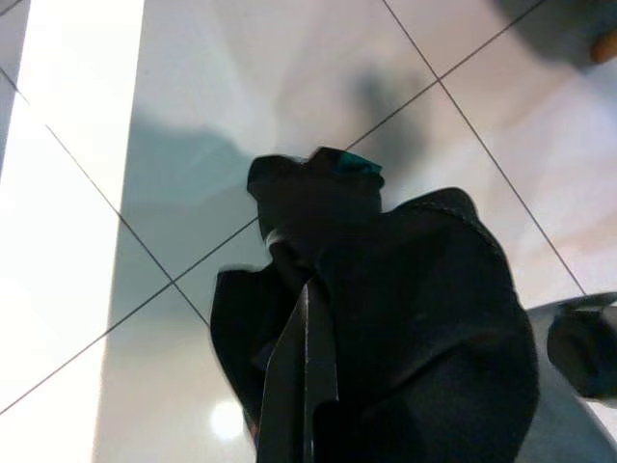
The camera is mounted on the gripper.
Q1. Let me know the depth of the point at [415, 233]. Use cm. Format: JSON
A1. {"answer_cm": 10.7}

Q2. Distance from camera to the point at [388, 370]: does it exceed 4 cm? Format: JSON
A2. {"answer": true}

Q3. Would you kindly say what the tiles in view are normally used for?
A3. They are normally used to cover a floor with a hard, easily cleaned surface.

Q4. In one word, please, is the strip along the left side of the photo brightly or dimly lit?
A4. Brightly

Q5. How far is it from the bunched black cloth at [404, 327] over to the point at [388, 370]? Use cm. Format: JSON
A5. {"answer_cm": 1.1}

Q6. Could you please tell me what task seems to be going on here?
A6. A piece of black fabric seems to be being handled above the floor.

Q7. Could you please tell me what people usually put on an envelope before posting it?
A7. A postage stamp

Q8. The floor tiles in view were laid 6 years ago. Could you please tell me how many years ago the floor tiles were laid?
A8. The floor tiles were laid 6 years ago.

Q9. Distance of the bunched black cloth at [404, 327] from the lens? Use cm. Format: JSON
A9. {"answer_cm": 9.2}

